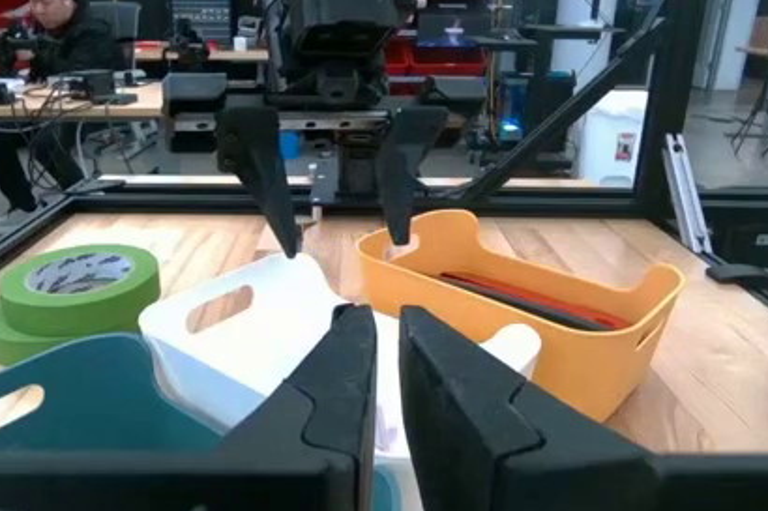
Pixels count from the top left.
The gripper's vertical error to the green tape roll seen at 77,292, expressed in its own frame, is 0.14m down.
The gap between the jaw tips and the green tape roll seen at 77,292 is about 0.39m.
